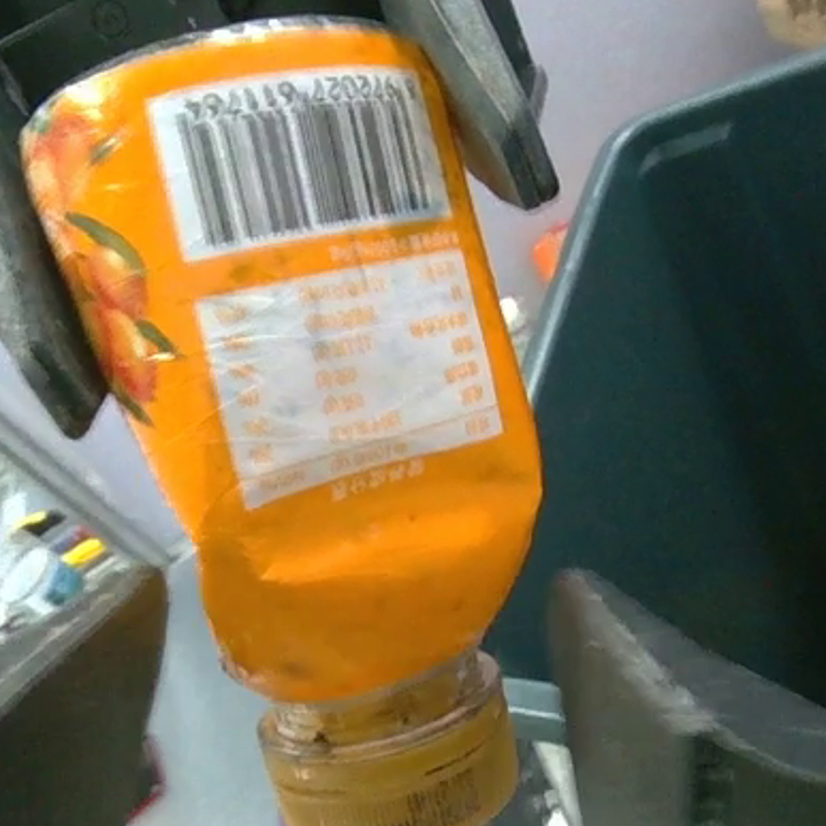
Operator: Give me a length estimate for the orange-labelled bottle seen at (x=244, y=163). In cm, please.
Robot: Approximately 11.7 cm.
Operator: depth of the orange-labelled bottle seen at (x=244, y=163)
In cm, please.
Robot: The depth is 11.3 cm.
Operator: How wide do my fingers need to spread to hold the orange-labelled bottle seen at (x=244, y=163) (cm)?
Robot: Best guess: 5.2 cm.
